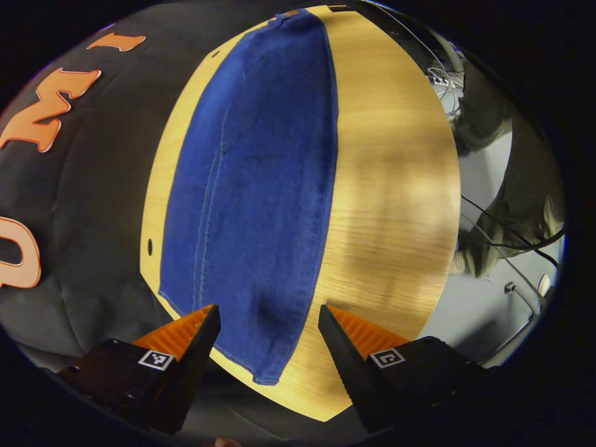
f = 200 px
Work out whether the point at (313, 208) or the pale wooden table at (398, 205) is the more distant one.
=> My answer is the point at (313, 208).
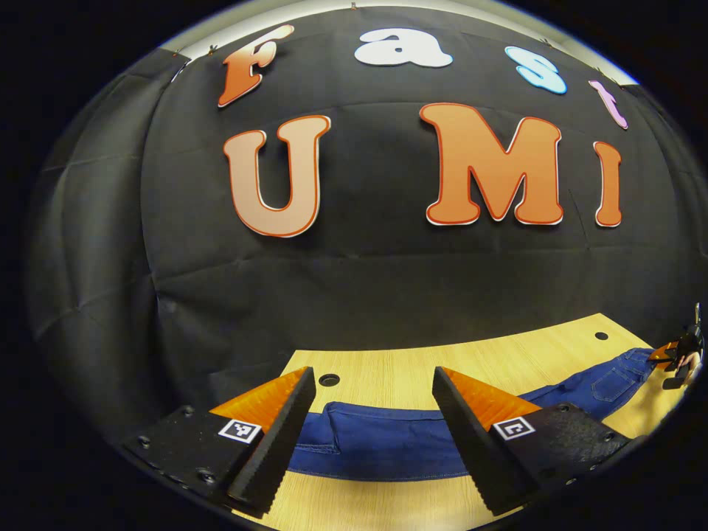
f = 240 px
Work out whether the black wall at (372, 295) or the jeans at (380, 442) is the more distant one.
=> My answer is the black wall.
